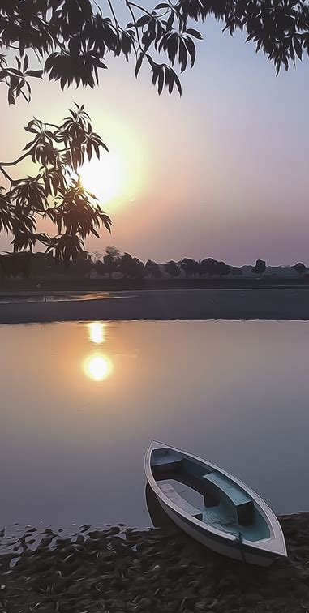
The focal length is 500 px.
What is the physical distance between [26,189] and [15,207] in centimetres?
14

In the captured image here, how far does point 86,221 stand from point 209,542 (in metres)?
3.29

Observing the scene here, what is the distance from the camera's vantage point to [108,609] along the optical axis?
398 cm

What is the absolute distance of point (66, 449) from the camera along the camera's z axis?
9.51 meters

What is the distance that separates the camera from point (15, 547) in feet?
17.4

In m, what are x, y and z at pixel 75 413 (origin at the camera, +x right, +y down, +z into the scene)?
(-1.98, 2.69, 12.56)

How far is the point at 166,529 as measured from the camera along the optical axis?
5.53 m

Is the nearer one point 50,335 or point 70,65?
point 70,65

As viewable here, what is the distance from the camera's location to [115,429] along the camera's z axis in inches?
429

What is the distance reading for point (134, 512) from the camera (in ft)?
20.7

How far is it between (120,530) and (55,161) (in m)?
4.41

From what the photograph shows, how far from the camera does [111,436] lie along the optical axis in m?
10.3

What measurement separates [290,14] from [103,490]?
6.35m

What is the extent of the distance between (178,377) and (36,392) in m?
4.67

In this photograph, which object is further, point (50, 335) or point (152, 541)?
point (50, 335)

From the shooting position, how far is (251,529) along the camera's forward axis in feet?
15.3

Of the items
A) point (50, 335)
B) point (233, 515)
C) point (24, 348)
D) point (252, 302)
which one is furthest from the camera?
point (252, 302)

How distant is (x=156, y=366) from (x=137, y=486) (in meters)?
12.0

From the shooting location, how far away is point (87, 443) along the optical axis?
9.92 meters

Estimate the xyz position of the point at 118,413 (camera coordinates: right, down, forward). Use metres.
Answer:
(-0.88, 2.63, 12.38)

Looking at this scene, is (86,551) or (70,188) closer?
(70,188)

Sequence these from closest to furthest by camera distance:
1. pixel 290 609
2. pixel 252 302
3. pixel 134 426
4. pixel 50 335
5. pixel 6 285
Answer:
1. pixel 6 285
2. pixel 290 609
3. pixel 134 426
4. pixel 50 335
5. pixel 252 302

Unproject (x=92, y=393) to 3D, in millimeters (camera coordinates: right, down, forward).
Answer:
(-1858, 2603, 14984)
